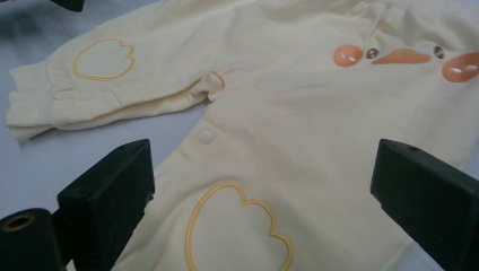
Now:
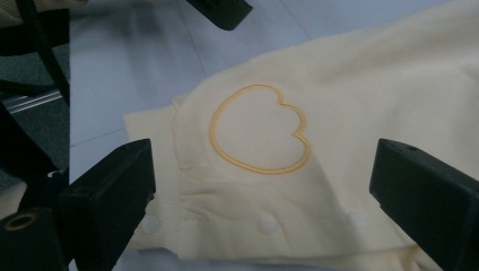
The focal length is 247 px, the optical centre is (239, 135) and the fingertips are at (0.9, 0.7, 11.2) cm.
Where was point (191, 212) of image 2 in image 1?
[57, 100]
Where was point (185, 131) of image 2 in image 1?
[53, 66]
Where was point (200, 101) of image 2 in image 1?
[65, 53]
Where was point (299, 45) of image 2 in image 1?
[130, 12]
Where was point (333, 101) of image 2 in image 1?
[155, 38]
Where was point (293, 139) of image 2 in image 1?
[126, 58]
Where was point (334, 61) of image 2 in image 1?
[154, 17]
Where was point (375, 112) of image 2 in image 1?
[180, 38]
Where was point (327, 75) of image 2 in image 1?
[150, 25]
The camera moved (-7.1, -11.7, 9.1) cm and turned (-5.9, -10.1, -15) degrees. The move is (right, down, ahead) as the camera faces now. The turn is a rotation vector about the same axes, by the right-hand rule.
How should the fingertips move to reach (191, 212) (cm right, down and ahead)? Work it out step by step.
Same point in image 1: (57, 100)
Lens distortion: small
Corrected for the turn = (57, 100) rotated by (5.9, 10.1, 15) degrees = (129, 41)
Parallax in y = 41 - 212 = -171 px
Pixels from centre = 41 - 135 = -94 px
Depth = (focal length * move down - pixels from centre * move ahead) / parallax = (247 * (-11.7) - (-94) * 9.1) / (-171) = (-2889.9 - (-855.4)) / (-171) = -2034.5 / (-171) = 11.9 cm
Right of the camera = (x - centre x) * depth / focal length = (191 - 239) * 11.9 / 247 = -2.3 cm
Down from the camera = (y - centre y) * depth / focal length = (212 - 135) * 11.9 / 247 = 3.7 cm
Offset = (right, down, depth) - fingertips = (-2.3, 3.7, 11.9) - (0.9, 0.7, 11.2) = (-3.2, 3.0, 0.7) cm
Between the fingers? no
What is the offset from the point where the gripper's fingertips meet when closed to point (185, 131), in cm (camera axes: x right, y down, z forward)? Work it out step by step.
Same point in image 1: (53, 66)
Lens distortion: small
Corrected for the turn = (53, 66) rotated by (5.9, 10.1, 15) degrees = (132, 8)
Parallax in y = 8 - 131 = -123 px
Pixels from centre = 8 - 135 = -127 px
Depth = (focal length * move down - pixels from centre * move ahead) / parallax = (247 * (-11.7) - (-127) * 9.1) / (-123) = (-2889.9 - (-1155.7)) / (-123) = -1734.2 / (-123) = 14.1 cm
Right of the camera = (x - centre x) * depth / focal length = (185 - 239) * 14.1 / 247 = -3.1 cm
Down from the camera = (y - centre y) * depth / focal length = (131 - 135) * 14.1 / 247 = -0.2 cm
Offset = (right, down, depth) - fingertips = (-3.1, -0.2, 14.1) - (0.9, 0.7, 11.2) = (-4.0, -0.9, 2.9) cm
Between the fingers? no
